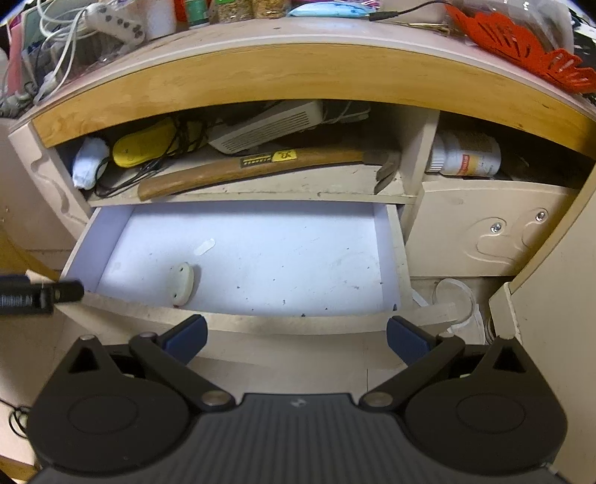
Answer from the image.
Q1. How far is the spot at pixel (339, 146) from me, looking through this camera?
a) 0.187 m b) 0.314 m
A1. b) 0.314 m

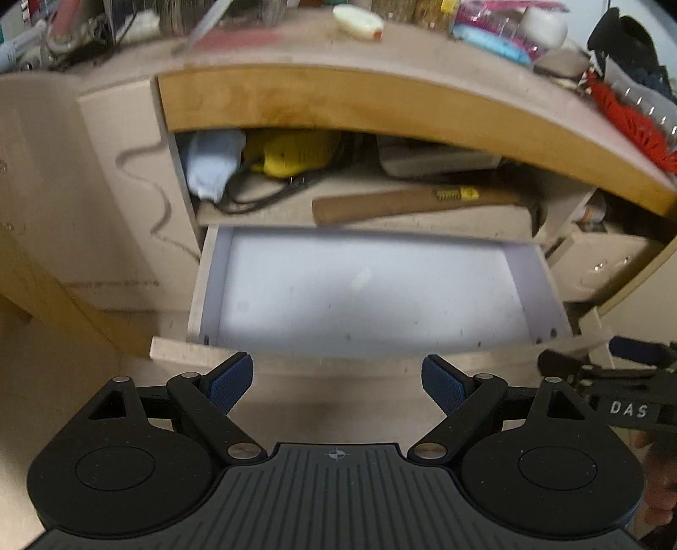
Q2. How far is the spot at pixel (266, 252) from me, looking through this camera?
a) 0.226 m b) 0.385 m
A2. b) 0.385 m

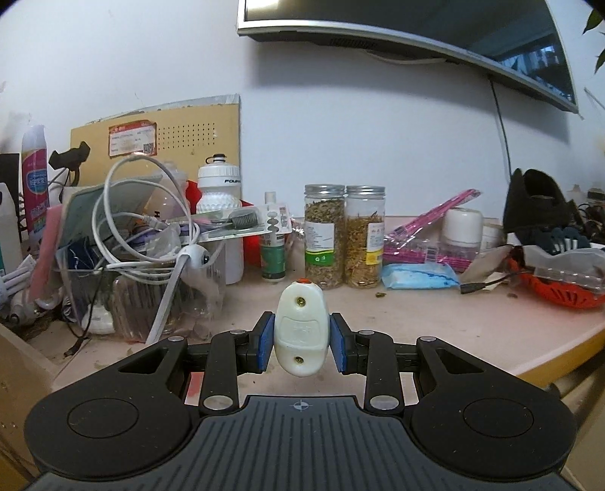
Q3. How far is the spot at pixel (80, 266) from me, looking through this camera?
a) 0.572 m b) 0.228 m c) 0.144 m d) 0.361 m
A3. b) 0.228 m

